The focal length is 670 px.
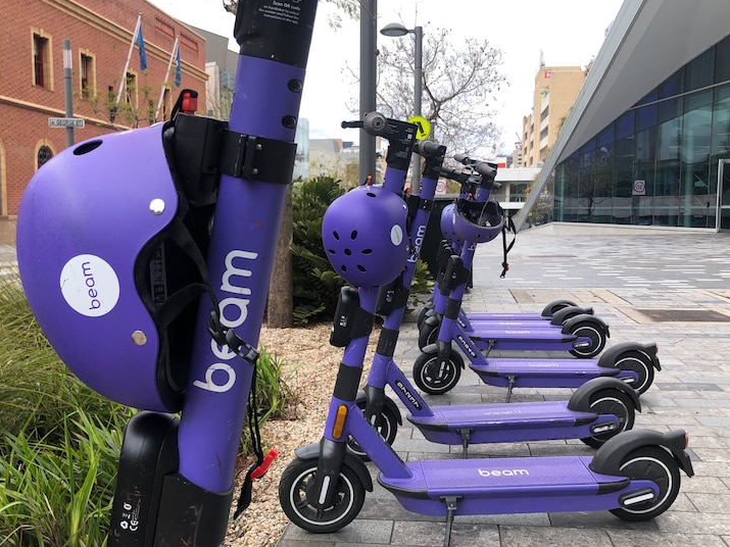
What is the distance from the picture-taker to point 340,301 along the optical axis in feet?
9.68

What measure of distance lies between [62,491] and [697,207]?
30985 millimetres

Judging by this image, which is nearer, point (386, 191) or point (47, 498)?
point (47, 498)

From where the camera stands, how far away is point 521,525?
3118 mm

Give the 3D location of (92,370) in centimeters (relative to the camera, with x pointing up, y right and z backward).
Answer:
(-17, -48, -117)

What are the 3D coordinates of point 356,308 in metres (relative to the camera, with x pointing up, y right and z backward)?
(-0.15, -0.04, -2.87)

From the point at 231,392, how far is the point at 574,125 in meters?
35.8

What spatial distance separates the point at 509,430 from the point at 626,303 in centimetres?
671

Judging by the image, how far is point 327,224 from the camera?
9.09ft

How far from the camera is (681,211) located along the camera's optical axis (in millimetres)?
30008

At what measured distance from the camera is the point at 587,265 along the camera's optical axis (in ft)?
53.0

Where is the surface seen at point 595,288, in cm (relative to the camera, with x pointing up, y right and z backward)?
(-26, 404, -1173)

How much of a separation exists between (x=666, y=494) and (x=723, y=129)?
29346mm

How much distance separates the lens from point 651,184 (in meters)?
31.9

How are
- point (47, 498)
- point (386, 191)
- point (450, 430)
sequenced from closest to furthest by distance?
point (47, 498), point (386, 191), point (450, 430)

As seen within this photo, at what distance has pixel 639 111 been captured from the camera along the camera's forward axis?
109 ft

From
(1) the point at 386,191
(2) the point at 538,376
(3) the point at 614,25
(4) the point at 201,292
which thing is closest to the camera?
(4) the point at 201,292

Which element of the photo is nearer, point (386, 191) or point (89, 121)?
point (386, 191)

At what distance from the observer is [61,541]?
2369 millimetres

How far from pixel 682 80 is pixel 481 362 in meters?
30.6

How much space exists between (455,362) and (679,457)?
2318mm

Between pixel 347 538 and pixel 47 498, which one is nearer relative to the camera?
pixel 47 498

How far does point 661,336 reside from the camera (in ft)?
24.6
